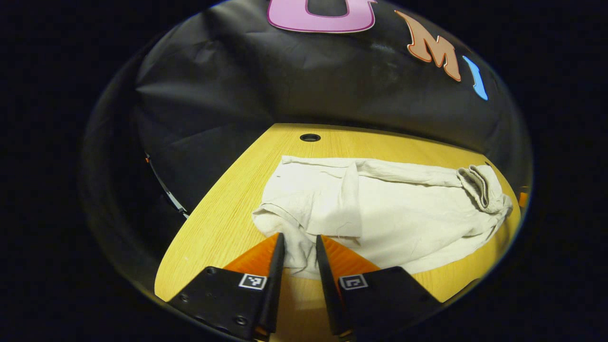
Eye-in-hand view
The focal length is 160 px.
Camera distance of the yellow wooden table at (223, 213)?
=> 6.6 inches
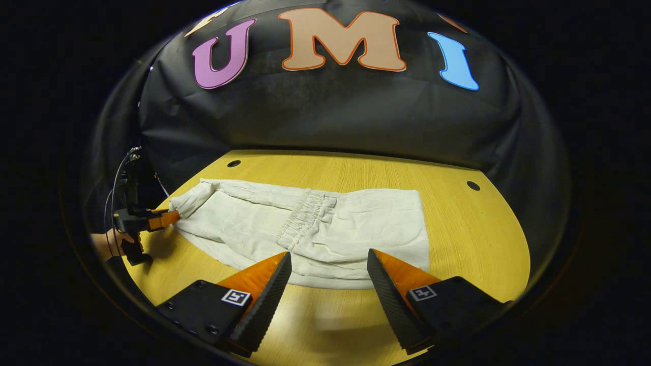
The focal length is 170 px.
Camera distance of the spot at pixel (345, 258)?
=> 8.2 inches
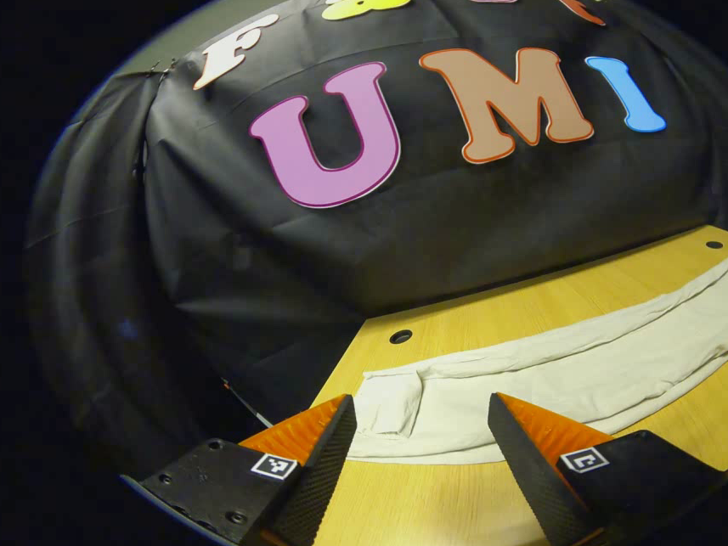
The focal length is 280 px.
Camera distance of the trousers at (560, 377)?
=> 9.4 inches
